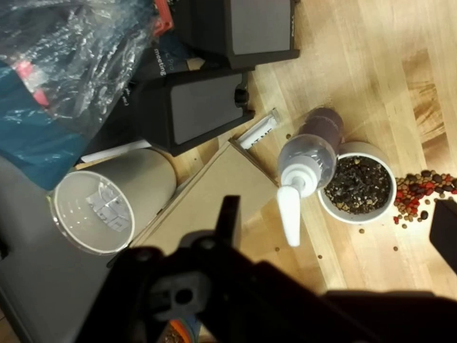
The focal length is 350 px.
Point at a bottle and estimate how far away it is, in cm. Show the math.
Location: (308, 155)
Edges: (278, 161), (326, 185)
Apparent span = √((326 − 278)² + (185 − 161)²) = 54 px
Actual span ≈ 4.1 cm
Depth = focal length × actual span / apparent span = 350 × 4.1 / 54 = 26.6 cm
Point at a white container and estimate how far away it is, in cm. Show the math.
Location: (134, 180)
Edges: (85, 168), (145, 226)
Apparent span = √((145 − 85)² + (226 − 168)²) = 83 px
Actual span ≈ 8.8 cm
Depth = focal length × actual span / apparent span = 350 × 8.8 / 83 = 37.1 cm
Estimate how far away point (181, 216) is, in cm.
46.0
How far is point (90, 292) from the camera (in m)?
1.953
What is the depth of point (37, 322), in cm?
213.6
